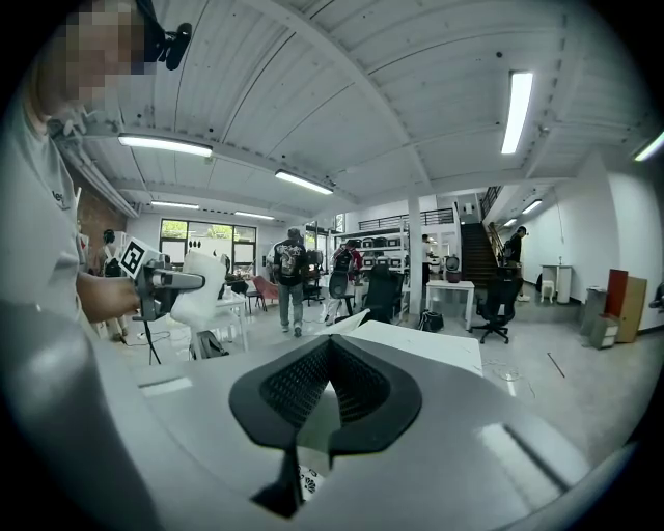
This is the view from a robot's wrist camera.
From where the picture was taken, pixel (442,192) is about 277.0 cm away.
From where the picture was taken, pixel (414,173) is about 272.5 cm away.
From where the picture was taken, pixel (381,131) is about 170.3 cm away.
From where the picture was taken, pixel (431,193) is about 294.9 cm away.
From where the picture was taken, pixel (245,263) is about 537.8 cm away.
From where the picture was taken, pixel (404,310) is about 315.3 cm away.
